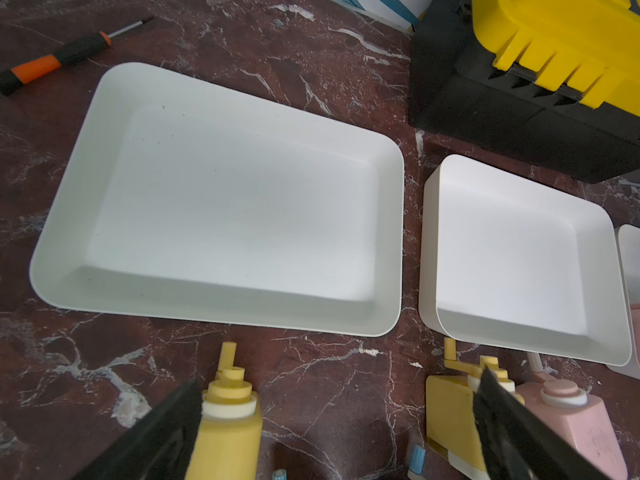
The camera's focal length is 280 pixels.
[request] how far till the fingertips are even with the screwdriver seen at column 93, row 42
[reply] ~239 mm
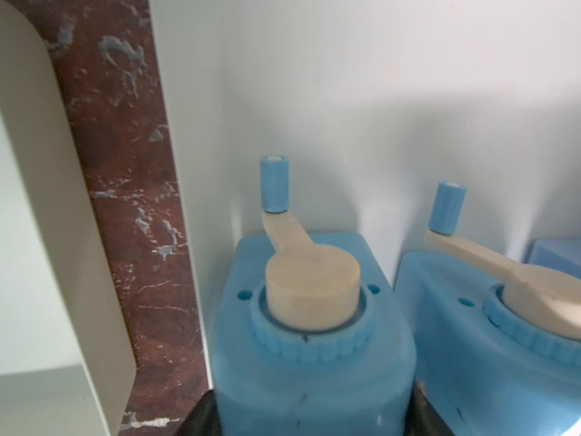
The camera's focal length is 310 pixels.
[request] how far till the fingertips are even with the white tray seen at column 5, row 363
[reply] ~44 mm
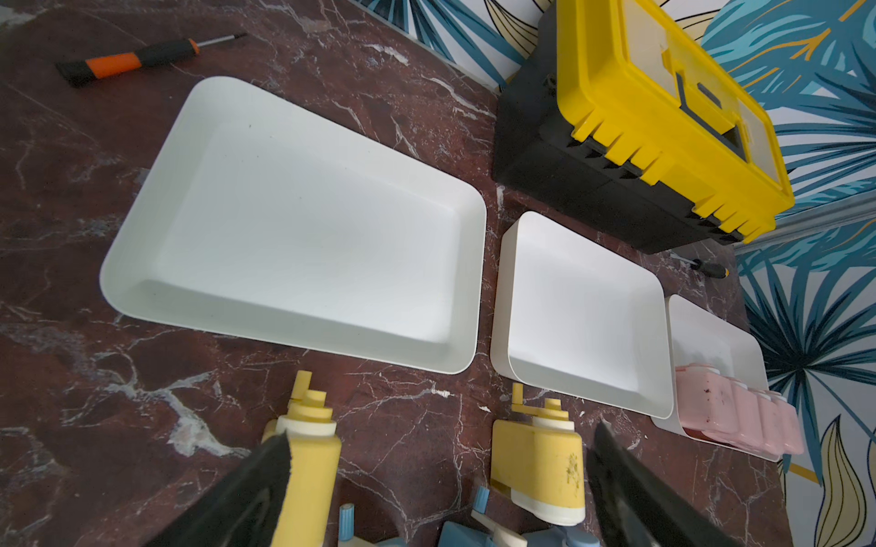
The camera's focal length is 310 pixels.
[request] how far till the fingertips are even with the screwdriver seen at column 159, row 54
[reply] ~244 mm
